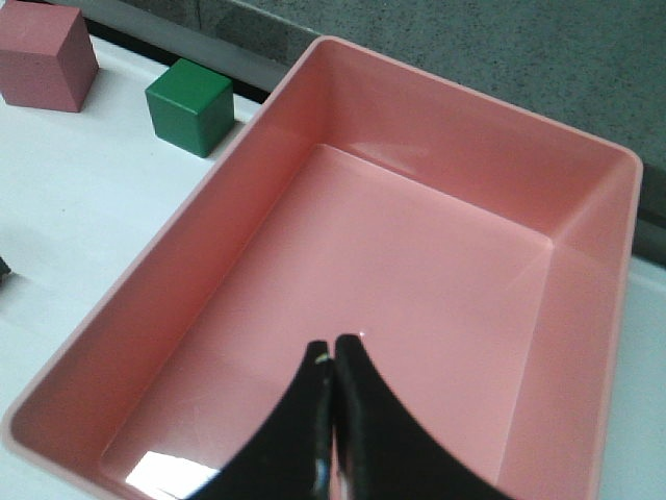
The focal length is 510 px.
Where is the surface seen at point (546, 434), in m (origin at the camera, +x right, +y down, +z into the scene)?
(0.120, 0.108, 0.285)

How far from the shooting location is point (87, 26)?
0.51 metres

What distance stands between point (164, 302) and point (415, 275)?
7.30 inches

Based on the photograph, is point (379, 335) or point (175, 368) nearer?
point (175, 368)

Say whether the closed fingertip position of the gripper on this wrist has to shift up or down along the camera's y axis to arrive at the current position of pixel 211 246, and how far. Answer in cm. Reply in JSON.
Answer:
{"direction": "up", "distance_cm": 2.7}

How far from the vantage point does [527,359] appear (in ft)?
1.18

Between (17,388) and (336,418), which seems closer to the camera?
(336,418)

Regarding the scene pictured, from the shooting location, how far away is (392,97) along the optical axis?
1.266ft

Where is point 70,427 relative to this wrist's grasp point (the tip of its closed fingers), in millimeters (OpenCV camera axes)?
(-128, 60, 134)

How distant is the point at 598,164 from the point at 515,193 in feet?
0.21

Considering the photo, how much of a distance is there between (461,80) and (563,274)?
159mm

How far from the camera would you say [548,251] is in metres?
0.42

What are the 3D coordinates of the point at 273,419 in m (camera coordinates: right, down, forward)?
(-0.009, 0.028, 0.080)

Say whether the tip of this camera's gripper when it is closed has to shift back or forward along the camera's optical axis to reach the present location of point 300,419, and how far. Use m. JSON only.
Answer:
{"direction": "back", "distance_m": 0.037}

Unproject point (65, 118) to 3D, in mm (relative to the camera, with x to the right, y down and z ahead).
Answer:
(-224, -101, 437)

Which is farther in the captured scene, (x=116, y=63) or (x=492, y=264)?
(x=116, y=63)

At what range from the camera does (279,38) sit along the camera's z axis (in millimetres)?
404

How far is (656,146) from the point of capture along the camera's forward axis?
0.37 meters

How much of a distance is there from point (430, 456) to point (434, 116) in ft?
1.12

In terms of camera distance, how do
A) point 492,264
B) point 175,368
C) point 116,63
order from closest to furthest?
point 175,368 → point 492,264 → point 116,63

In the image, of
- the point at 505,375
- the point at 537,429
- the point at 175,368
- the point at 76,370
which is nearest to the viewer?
the point at 76,370

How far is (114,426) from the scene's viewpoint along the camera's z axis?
0.29 metres

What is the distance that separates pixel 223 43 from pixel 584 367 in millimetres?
361

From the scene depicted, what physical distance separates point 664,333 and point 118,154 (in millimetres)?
451

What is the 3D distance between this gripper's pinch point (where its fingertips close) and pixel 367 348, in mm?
239

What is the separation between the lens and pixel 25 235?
371 mm

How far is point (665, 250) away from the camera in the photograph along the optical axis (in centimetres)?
41.1
